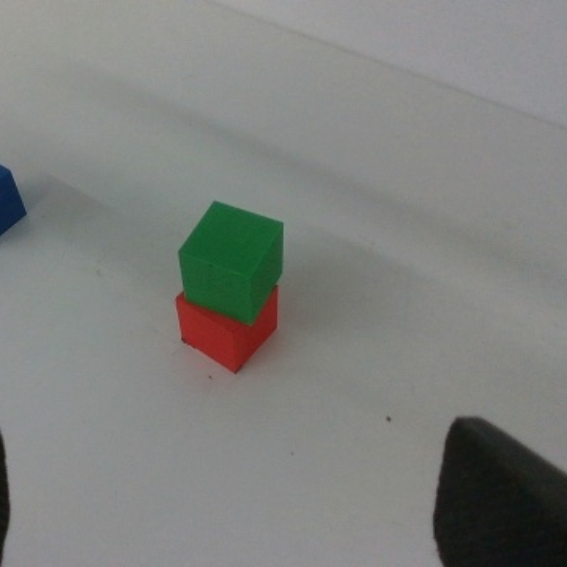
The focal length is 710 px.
How far is it from the fingertips to the green cube @ (233, 246)?
A: 31.8 centimeters B: 19.8 centimeters
Answer:
A
how much distance between gripper fingers and the red cube @ (219, 336)
A: 35.4 centimeters B: 62.7 centimeters C: 111.0 centimeters D: 196.5 centimeters
Answer:
A
